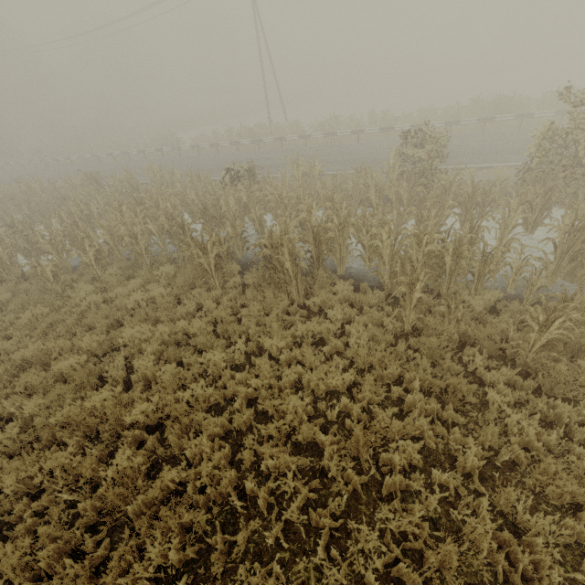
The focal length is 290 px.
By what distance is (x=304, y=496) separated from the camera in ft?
13.5

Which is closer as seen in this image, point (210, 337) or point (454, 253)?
point (454, 253)

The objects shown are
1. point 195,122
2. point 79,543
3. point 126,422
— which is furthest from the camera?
point 195,122

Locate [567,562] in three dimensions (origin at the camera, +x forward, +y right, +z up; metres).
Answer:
(3.39, 3.18, -3.13)

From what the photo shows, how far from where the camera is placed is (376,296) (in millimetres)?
7406

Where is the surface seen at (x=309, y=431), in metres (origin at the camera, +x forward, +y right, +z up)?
(4.70, 0.27, -2.24)

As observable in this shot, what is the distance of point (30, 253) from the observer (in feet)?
41.2

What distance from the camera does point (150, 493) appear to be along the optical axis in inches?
171

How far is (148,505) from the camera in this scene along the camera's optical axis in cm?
430

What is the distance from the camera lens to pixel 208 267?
809cm

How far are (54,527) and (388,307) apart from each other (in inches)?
280

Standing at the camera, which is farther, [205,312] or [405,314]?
[205,312]

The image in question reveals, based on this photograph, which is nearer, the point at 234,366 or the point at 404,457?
the point at 404,457

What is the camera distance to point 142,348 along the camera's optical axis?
278 inches

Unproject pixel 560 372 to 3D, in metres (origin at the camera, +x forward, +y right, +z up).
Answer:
(4.60, 4.22, -1.26)

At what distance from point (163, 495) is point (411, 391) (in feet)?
14.3

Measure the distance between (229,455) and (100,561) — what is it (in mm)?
2028

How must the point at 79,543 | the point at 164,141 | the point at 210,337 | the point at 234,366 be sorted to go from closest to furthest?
the point at 79,543 < the point at 234,366 < the point at 210,337 < the point at 164,141
